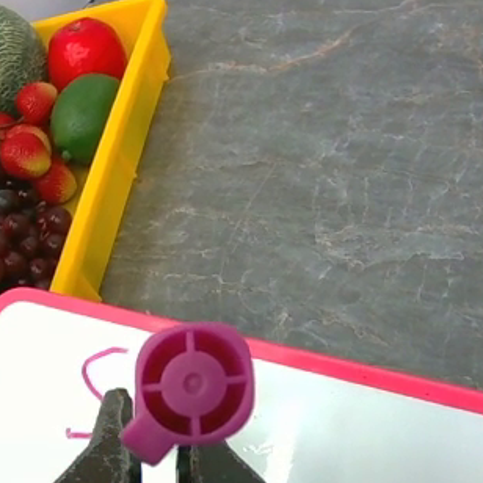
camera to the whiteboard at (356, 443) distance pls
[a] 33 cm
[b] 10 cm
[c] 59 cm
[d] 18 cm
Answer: [d] 18 cm
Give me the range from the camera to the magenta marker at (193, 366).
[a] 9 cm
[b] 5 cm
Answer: [a] 9 cm
